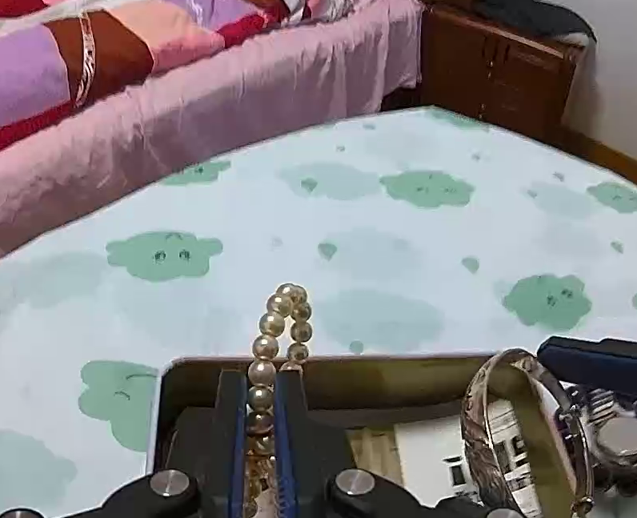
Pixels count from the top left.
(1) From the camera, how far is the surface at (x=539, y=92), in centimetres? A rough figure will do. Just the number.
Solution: 139
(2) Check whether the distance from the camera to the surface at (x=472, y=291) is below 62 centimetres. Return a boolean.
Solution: True
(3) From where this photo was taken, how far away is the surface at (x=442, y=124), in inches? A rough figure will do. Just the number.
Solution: 17
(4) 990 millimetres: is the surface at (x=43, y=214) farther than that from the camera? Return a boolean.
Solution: False
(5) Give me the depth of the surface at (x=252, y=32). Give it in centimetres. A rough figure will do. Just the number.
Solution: 105
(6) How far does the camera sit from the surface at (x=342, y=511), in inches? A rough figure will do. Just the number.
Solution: 3
